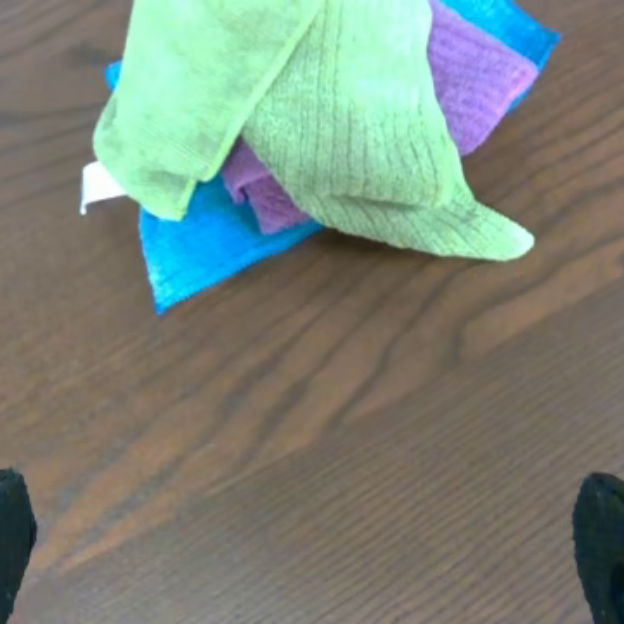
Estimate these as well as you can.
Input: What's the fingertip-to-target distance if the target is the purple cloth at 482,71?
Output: 0.283 m.
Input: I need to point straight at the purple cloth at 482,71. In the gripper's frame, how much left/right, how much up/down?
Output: Right: 0.100 m, then up: 0.062 m.
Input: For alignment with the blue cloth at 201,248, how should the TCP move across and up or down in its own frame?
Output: Left: 0.049 m, then down: 0.021 m.
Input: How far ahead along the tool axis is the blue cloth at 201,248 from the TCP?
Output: 0.205 m.
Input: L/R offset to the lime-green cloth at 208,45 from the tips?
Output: Left: 0.041 m.
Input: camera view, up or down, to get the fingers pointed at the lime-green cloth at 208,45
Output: Up.
